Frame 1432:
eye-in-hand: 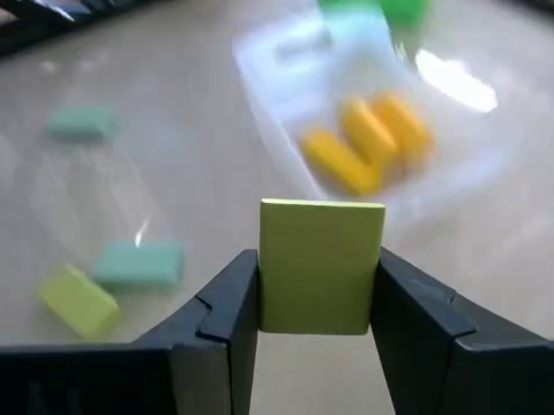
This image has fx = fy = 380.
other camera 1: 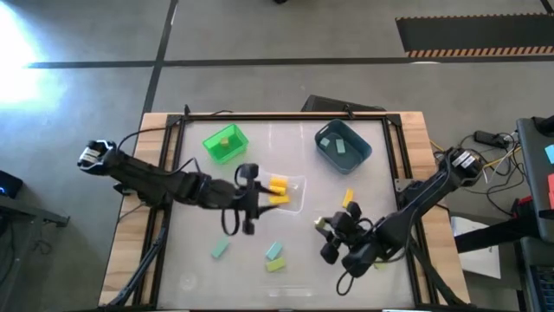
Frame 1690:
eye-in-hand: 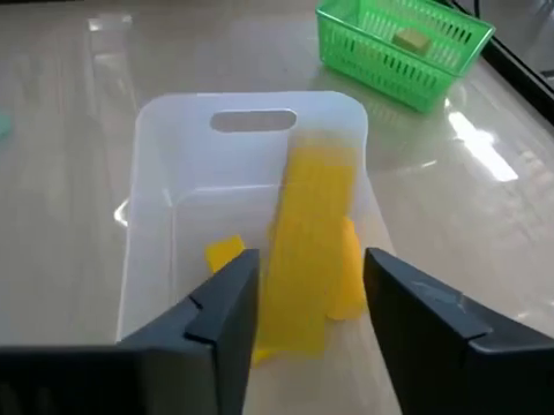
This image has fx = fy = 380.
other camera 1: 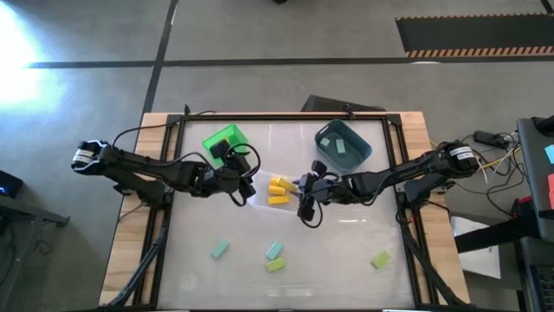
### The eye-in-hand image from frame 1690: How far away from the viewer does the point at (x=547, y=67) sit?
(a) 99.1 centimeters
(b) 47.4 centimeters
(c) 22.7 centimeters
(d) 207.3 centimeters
d

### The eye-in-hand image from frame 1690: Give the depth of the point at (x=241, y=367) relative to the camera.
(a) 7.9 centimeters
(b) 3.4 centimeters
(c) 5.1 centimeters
a

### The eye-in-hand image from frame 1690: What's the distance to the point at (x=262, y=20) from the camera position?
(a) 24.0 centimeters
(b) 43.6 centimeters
b

